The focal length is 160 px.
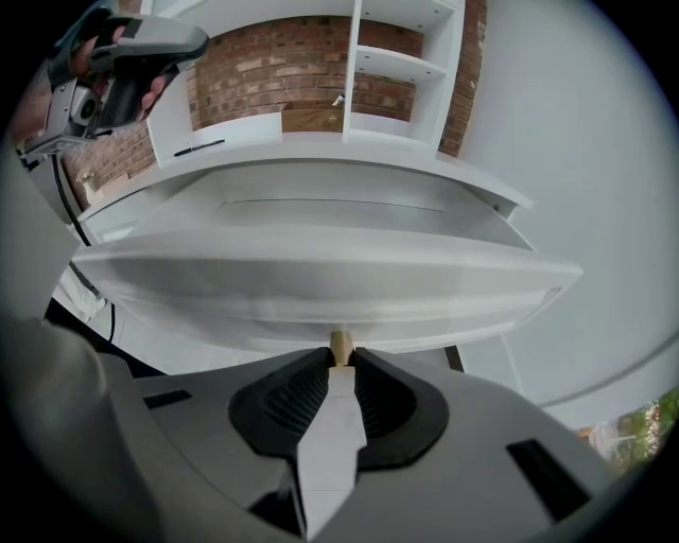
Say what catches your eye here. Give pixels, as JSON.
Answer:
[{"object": "small beige knob", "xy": [342, 345]}, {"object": "white drawer", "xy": [319, 279]}]

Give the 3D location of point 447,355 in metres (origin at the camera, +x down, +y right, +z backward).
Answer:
(0.486, 0.596, -0.741)

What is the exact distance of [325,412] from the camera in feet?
1.76

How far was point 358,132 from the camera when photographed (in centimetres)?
37.4

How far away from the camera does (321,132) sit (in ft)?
1.35

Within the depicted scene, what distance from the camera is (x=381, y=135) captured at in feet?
1.23

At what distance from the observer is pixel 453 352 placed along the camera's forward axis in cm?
69.8

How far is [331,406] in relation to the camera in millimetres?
552

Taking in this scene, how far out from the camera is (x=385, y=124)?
50.3 cm

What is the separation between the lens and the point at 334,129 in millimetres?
411
